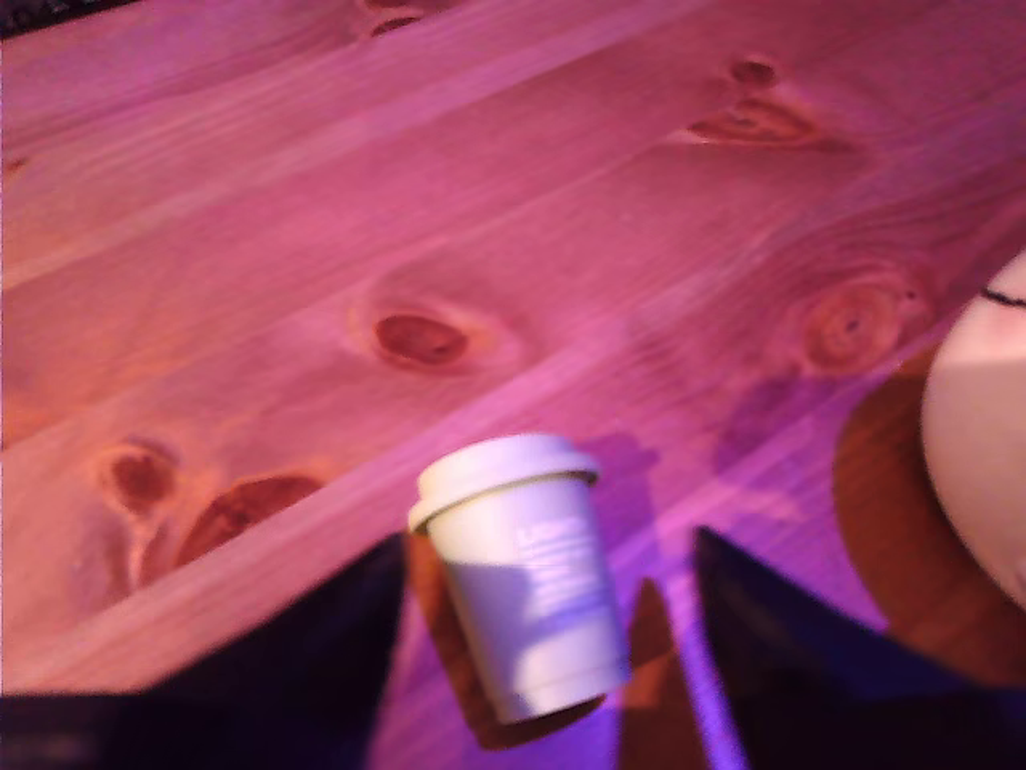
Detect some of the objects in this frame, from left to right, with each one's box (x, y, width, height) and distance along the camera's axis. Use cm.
1. white cup with lid: [409, 435, 221, 288]; 11.6 cm
2. white round object: [409, 433, 191, 98]; 11.9 cm
3. white round object: [922, 252, 104, 356]; 13.0 cm

